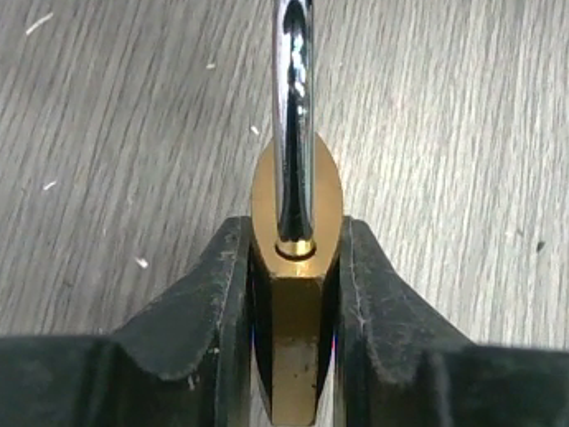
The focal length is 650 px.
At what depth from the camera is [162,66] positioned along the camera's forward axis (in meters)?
0.189

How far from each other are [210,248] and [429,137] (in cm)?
10.0

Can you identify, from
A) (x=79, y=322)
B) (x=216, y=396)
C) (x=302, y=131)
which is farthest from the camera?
(x=79, y=322)

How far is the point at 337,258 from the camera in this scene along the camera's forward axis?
0.115 m

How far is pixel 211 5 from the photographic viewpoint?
0.195m

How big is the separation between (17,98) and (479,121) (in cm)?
13.8

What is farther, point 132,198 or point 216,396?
point 132,198

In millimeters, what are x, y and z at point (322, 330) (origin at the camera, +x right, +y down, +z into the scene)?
(7, 20, 115)

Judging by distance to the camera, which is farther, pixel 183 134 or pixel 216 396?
pixel 183 134

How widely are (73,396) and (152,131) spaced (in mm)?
157

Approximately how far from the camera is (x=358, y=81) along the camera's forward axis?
19.7 cm

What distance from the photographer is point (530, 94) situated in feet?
0.672

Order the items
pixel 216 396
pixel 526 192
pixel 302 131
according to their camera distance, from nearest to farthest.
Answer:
pixel 216 396
pixel 302 131
pixel 526 192

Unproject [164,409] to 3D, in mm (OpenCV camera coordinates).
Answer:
(-9, 14, 49)

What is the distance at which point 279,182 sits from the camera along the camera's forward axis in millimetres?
105

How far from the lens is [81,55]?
0.612ft

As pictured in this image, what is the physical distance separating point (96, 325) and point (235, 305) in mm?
92

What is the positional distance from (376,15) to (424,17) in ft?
0.053

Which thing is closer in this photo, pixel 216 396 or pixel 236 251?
pixel 216 396

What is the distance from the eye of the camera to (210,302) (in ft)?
0.312

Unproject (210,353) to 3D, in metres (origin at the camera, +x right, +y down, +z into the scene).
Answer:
(-0.008, 0.016, 0.075)

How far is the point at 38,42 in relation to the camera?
0.186m

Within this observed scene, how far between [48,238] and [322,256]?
96mm
